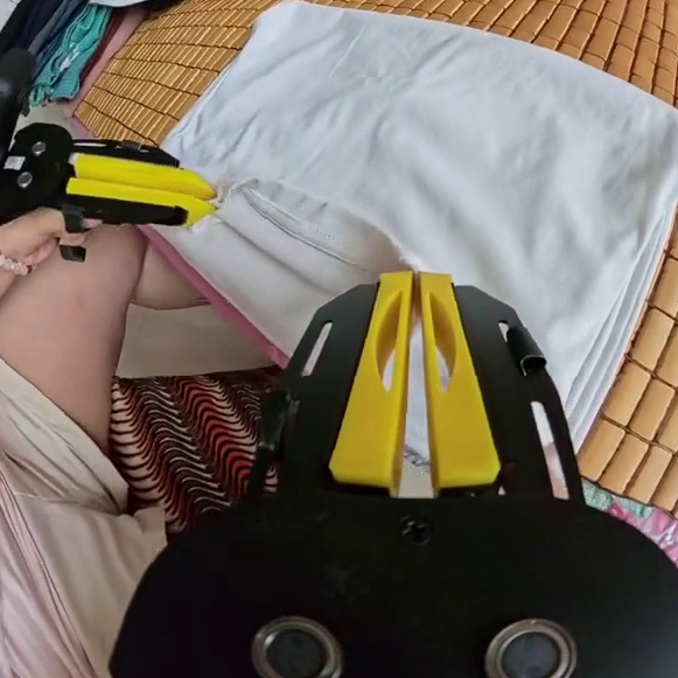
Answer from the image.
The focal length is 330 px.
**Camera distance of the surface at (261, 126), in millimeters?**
280 millimeters, roughly.

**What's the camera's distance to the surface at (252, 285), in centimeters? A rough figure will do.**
Roughly 27 centimeters from the viewpoint.

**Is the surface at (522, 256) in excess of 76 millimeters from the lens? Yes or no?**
yes

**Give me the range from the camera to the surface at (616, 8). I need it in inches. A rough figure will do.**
I'd say 6 inches.

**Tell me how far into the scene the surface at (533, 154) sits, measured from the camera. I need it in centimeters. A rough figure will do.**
Around 18 centimeters.

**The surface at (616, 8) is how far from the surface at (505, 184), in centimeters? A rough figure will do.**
31 centimeters

